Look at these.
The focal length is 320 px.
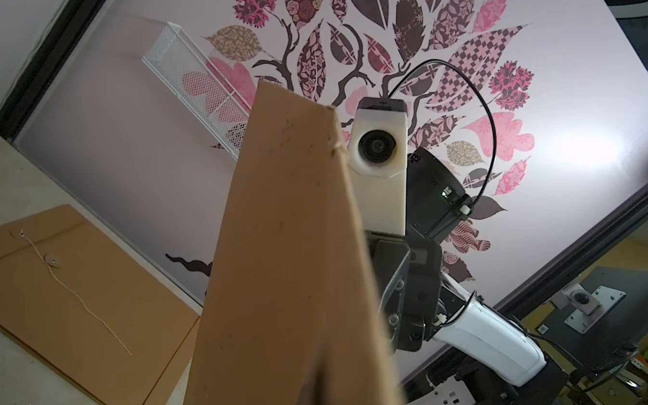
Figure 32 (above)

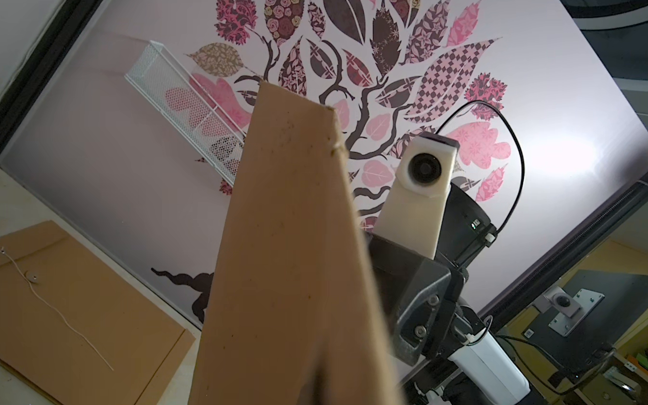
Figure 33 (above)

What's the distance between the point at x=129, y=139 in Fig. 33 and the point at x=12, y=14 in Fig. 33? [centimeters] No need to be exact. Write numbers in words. Twenty-three centimetres
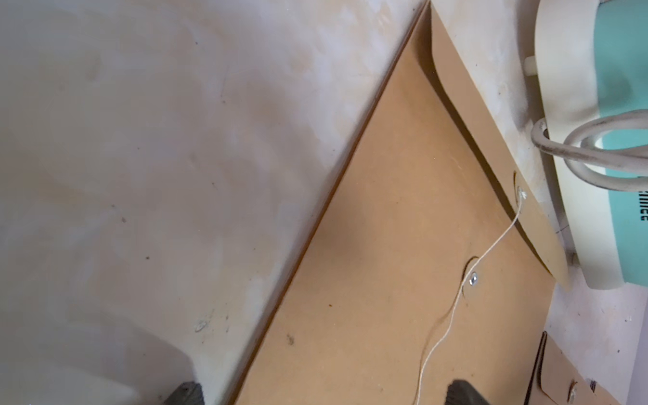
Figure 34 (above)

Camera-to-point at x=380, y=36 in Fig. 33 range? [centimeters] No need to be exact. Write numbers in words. Sixty-two centimetres
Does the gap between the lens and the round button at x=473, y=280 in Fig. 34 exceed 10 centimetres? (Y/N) Y
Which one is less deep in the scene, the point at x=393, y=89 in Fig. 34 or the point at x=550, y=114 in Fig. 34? The point at x=393, y=89 in Fig. 34
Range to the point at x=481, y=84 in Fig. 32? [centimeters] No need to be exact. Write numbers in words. Sixty-three centimetres
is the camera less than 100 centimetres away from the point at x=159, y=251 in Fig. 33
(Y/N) Y
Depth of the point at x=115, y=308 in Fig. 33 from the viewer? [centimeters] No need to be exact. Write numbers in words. Fifty-four centimetres
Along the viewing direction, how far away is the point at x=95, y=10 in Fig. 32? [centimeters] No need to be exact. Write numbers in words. Fifty-eight centimetres
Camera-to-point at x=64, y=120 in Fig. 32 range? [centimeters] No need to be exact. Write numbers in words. Sixty-three centimetres
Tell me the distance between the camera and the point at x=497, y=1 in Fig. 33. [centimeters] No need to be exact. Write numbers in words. Sixty-one centimetres
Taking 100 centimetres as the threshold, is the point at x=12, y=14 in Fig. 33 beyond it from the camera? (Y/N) N
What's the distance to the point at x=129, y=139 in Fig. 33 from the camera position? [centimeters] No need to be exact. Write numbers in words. Sixty-four centimetres
